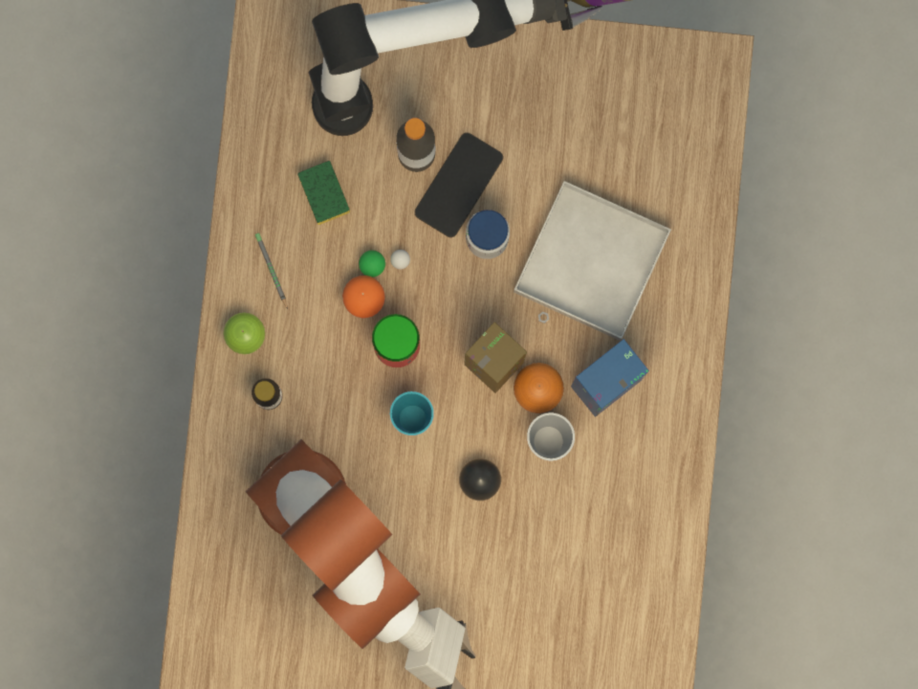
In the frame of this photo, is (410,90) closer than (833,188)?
Yes

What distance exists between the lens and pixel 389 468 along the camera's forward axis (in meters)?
4.348

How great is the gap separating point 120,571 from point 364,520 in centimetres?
130.5

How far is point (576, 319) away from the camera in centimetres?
435.2

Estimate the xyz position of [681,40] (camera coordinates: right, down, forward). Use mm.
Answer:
(355, -485, 4417)

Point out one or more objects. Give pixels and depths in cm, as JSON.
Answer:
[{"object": "tray", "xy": [592, 260], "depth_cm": 437.9}, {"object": "can", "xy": [396, 341], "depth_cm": 425.7}]

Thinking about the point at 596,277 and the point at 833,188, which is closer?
the point at 596,277

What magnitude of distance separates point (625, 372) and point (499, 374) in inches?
7.56

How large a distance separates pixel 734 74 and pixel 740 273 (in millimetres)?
770

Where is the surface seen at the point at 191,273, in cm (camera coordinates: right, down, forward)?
(-49.4, -13.2, 511.2)

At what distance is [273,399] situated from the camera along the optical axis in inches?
168.46

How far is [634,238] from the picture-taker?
438.2 centimetres

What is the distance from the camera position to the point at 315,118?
438.9cm

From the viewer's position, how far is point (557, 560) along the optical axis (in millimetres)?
4335

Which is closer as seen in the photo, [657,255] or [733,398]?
[657,255]

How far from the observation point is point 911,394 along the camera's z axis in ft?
16.721

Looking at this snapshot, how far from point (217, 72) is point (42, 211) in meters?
0.415

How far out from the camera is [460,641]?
4136 mm
